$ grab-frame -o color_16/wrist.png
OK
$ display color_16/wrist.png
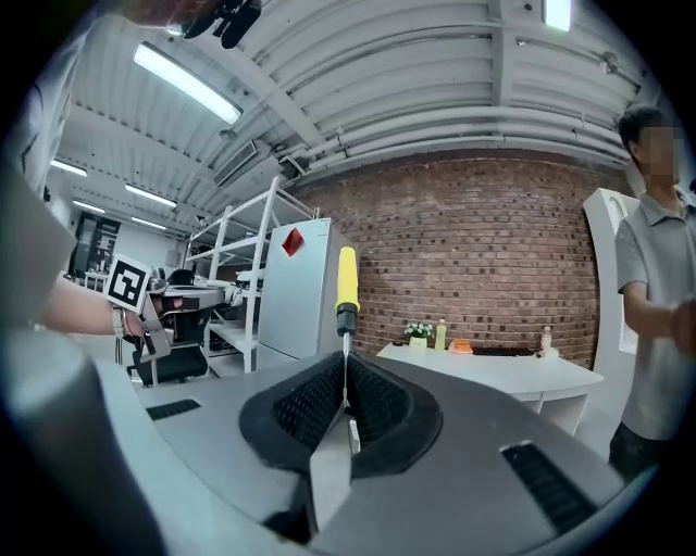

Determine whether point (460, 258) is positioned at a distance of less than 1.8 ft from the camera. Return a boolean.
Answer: false
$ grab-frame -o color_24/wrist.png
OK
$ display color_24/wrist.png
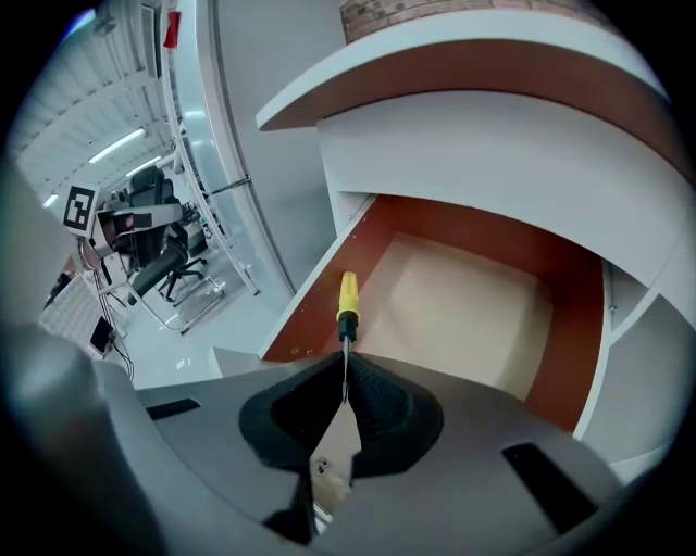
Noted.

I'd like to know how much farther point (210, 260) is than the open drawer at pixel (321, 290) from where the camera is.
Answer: 4.7 ft
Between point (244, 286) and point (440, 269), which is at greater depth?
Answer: point (244, 286)
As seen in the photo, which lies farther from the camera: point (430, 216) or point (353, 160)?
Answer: point (430, 216)
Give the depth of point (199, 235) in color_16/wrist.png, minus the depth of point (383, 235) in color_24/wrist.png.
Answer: 6.5 ft
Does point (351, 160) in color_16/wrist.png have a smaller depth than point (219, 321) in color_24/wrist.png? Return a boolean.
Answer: false
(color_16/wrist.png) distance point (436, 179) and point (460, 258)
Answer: 2.5 ft
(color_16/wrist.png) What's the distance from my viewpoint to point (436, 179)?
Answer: 4.1 ft
